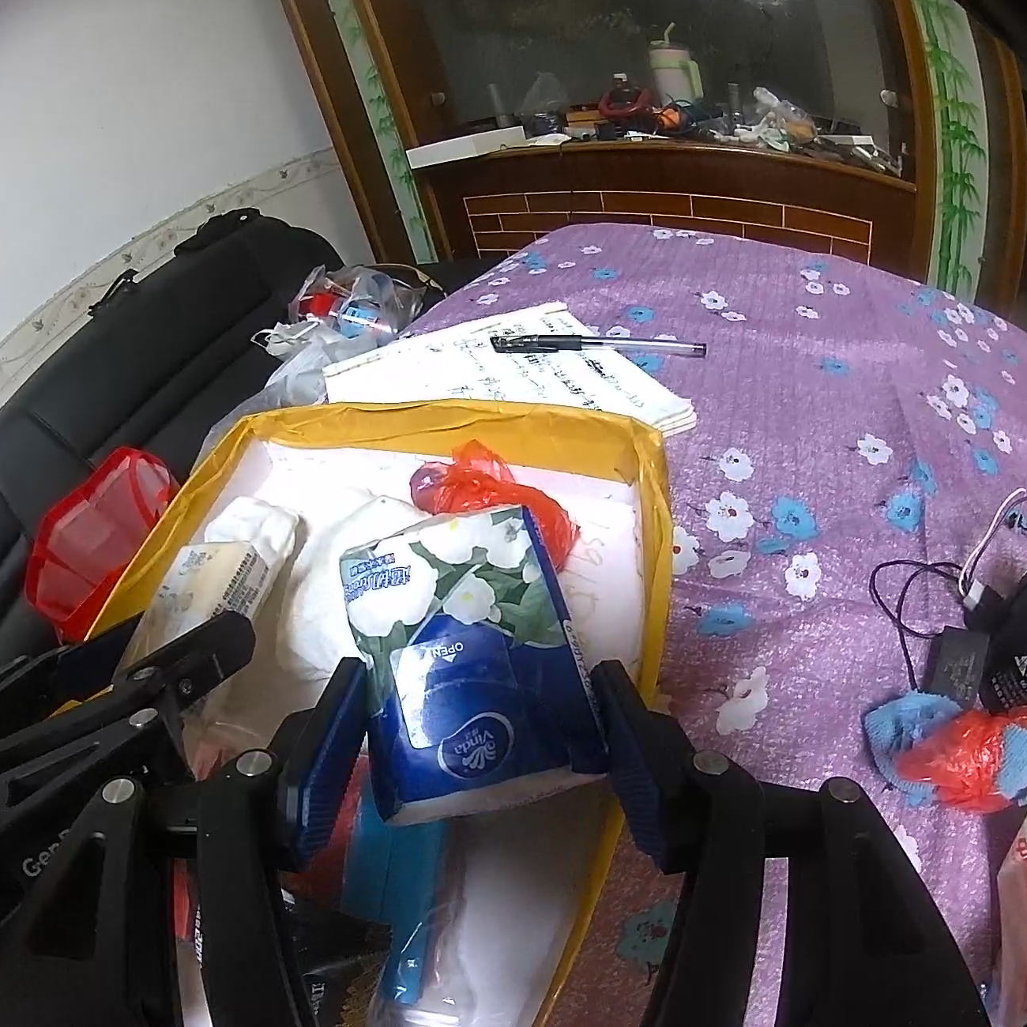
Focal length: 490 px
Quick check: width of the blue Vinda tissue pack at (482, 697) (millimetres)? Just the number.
49
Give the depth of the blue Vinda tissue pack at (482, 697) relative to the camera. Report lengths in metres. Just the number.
0.102
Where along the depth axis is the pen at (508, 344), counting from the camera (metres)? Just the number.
0.311
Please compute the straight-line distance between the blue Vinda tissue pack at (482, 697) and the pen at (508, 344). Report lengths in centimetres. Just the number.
27.0
